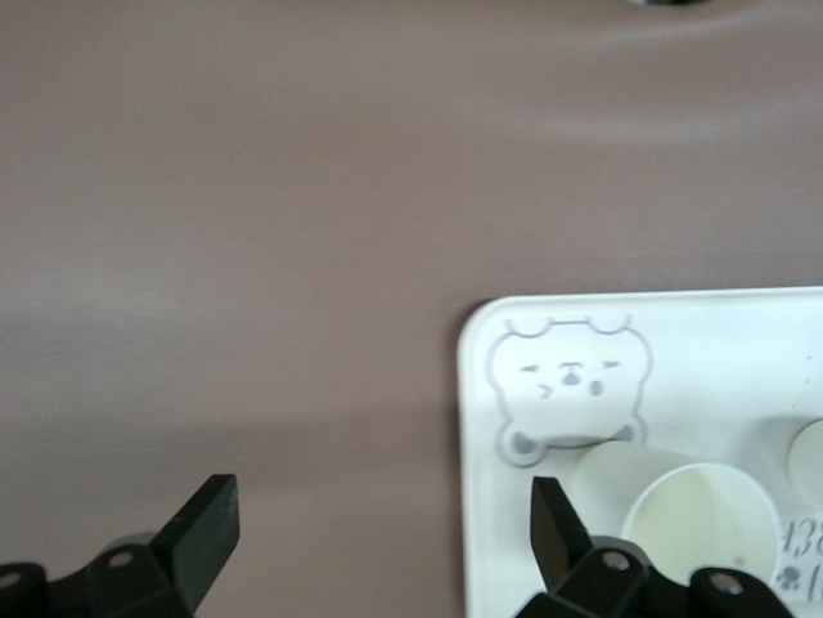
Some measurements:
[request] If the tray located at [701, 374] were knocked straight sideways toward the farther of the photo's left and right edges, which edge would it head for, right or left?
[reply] left
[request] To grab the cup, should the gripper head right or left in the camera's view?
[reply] right
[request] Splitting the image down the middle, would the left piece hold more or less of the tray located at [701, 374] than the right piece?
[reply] less
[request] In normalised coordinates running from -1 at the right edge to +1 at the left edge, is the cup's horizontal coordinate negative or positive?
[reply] negative
